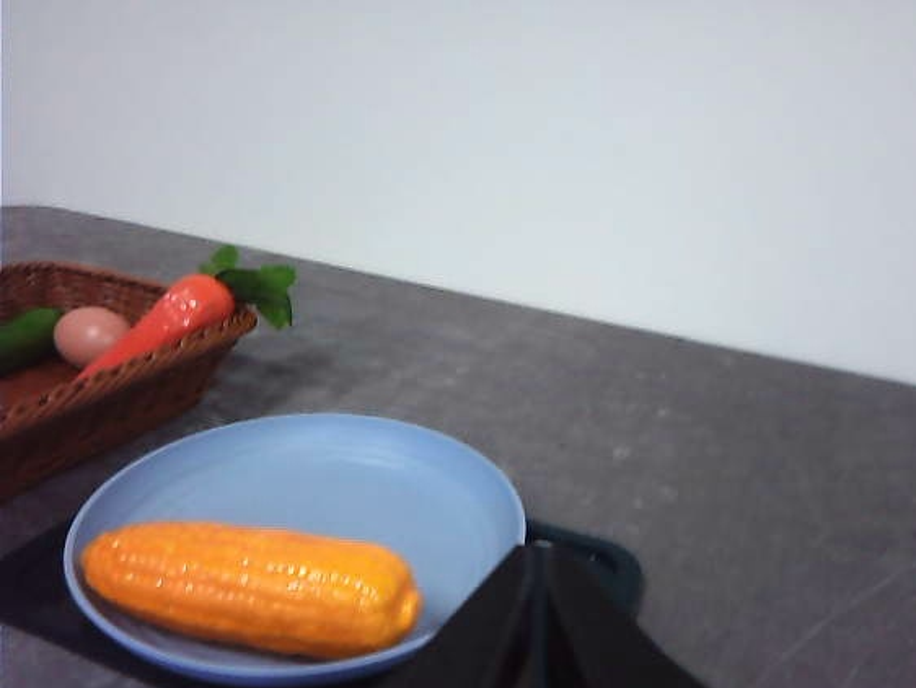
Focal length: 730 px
**Question:** Mirror this picture across its vertical midline: is the orange-yellow corn now right or left of centre?
**Answer:** Right.

**Question:** Is the pixel column number of the orange-yellow corn higher than that of the image's centre column?
**Answer:** No.

